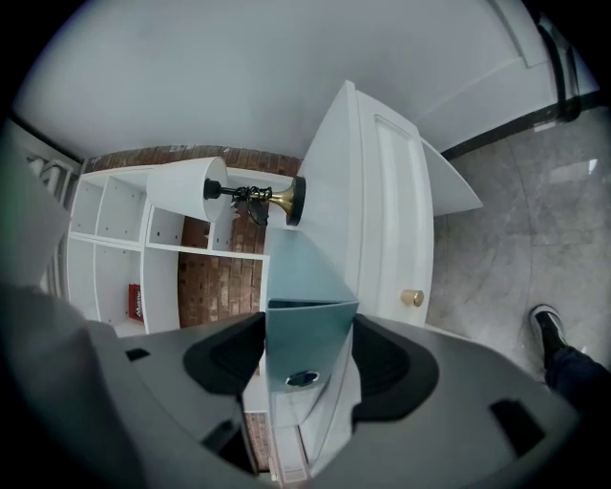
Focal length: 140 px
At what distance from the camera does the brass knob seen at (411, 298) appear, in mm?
135 mm
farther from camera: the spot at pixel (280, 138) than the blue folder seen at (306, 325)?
yes
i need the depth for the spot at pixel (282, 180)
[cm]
47.5 cm
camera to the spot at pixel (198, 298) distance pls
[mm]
634 mm
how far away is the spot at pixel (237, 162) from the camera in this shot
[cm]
72.8 cm
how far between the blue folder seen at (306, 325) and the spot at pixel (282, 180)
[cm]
48.6 cm
